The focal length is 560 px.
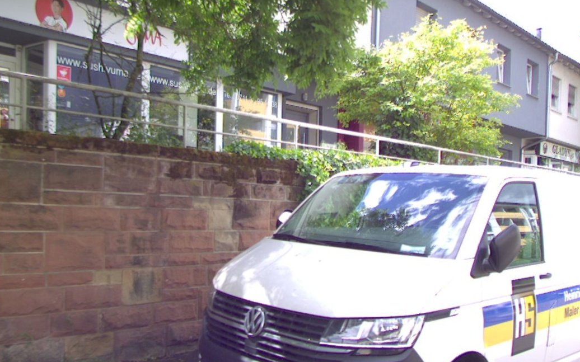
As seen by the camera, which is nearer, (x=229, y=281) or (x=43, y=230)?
(x=229, y=281)

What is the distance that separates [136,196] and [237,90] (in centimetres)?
124

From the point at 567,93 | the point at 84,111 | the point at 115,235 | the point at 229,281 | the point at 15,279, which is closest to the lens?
the point at 229,281

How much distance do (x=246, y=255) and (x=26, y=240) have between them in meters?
1.70

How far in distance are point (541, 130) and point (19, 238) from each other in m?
20.7

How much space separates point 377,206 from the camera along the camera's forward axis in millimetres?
5470

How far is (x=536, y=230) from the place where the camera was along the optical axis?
14.2 feet

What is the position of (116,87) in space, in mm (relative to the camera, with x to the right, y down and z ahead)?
(-1806, -931, 5706)

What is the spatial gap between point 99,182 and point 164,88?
1297 millimetres

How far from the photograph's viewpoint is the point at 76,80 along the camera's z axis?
4.60 m

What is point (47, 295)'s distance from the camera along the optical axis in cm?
419

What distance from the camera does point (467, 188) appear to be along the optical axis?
152 inches

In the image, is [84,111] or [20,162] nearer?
[20,162]

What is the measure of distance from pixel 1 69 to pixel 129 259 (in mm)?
1775

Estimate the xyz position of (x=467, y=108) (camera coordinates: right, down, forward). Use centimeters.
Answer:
(289, -114, 952)

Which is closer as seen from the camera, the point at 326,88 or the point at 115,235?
the point at 326,88

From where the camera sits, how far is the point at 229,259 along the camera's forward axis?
455cm

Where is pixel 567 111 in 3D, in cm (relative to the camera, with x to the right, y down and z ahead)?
(1124, -266, 2381)

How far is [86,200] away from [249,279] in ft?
5.54

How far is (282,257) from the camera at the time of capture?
148 inches

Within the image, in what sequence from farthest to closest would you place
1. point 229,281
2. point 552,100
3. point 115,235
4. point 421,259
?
1. point 552,100
2. point 115,235
3. point 229,281
4. point 421,259

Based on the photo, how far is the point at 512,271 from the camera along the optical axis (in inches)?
148

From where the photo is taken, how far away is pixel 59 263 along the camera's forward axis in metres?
4.26
